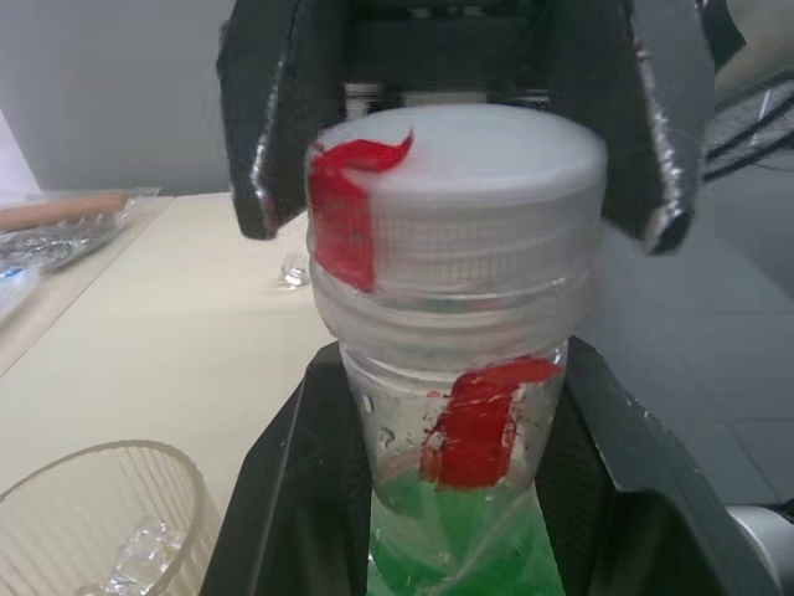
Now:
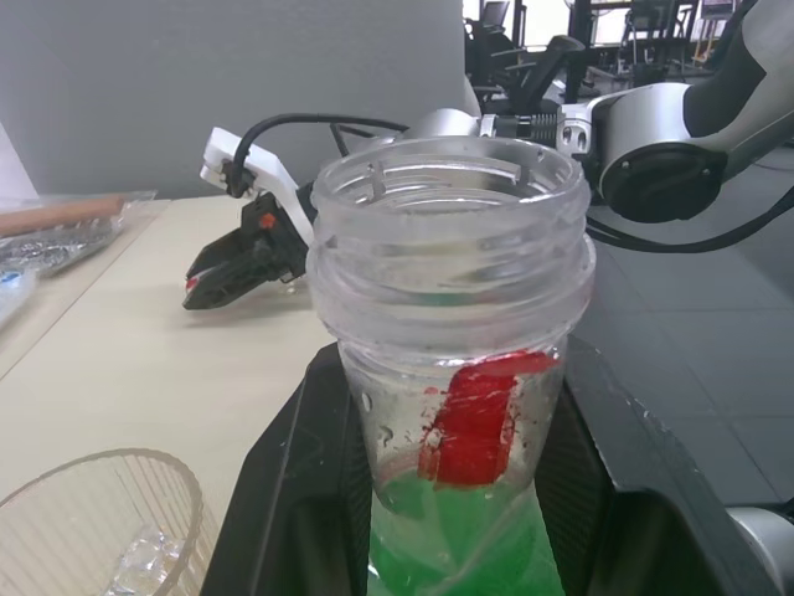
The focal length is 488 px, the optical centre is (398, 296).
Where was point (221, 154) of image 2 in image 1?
moved
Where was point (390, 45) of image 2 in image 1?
hidden
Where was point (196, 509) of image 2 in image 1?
[199, 500]
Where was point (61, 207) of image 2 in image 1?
[64, 203]
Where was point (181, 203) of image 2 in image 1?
[184, 199]
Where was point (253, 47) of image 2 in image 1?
hidden
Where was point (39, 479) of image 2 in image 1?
[44, 469]
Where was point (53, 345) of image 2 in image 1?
[57, 340]
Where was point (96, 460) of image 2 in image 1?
[100, 451]
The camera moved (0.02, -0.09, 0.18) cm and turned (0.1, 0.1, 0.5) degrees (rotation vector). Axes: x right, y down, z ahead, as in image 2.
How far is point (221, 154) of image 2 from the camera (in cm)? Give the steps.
In image 1: it moved, so can't triangulate
Depth by eye ≈ 31.5 cm
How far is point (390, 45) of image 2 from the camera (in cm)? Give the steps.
In image 1: hidden, so can't triangulate
Depth by eye ≈ 56.5 cm
